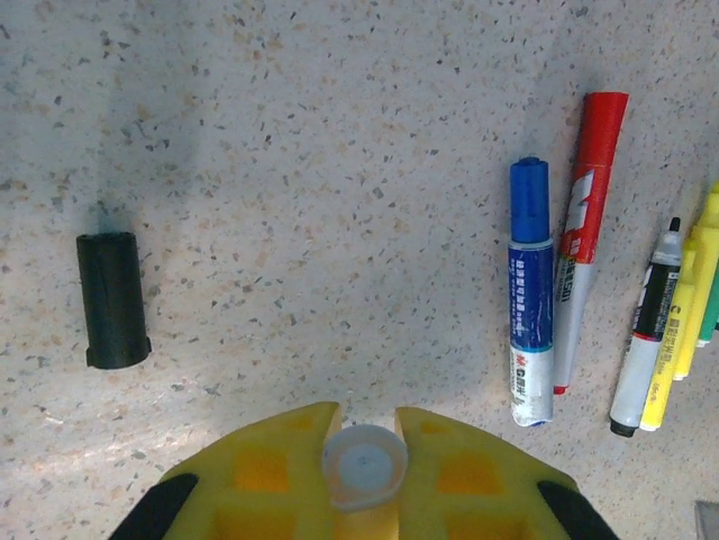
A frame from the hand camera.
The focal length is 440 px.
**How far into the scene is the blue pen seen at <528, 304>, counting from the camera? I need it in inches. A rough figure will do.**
8

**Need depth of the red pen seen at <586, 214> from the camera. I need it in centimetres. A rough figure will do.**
20

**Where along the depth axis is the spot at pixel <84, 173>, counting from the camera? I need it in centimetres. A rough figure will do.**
12

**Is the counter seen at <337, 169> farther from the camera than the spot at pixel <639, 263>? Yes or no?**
no

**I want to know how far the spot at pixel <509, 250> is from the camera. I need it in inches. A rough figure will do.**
8

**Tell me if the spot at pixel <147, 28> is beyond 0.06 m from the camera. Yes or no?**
yes

